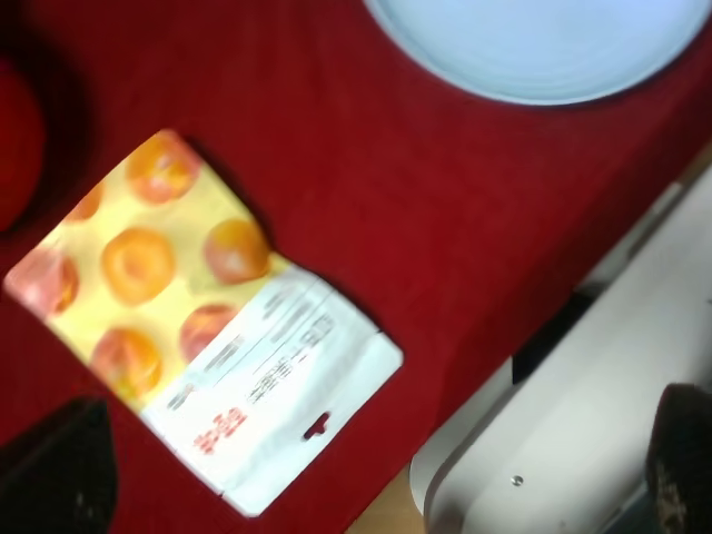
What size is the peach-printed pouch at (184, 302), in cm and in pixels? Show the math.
Physical span ≈ 21.5 cm
Opposite edges: (80, 201), (329, 442)
Span in the image = √((329 − 80)² + (442 − 201)²) = 347 px
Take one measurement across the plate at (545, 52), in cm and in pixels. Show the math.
Physical span ≈ 16.5 cm
Opposite edges: (405, 52), (681, 52)
Span in the image = 681 − 405 = 276 px
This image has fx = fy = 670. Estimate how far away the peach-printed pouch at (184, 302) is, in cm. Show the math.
Depth = focal length × physical span / span in the image = 670 × 21.5 / 347 = 41.5 cm
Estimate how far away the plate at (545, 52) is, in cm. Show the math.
Depth = focal length × physical span / span in the image = 670 × 16.5 / 276 = 40.1 cm
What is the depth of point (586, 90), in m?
0.411
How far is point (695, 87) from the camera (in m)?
0.421
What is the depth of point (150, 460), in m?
0.418
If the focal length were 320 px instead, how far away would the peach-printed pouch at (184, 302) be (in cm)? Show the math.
Depth = focal length × physical span / span in the image = 320 × 21.5 / 347 = 19.8 cm
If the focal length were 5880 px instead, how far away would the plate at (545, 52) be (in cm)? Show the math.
Depth = focal length × physical span / span in the image = 5880 × 16.5 / 276 = 351.5 cm
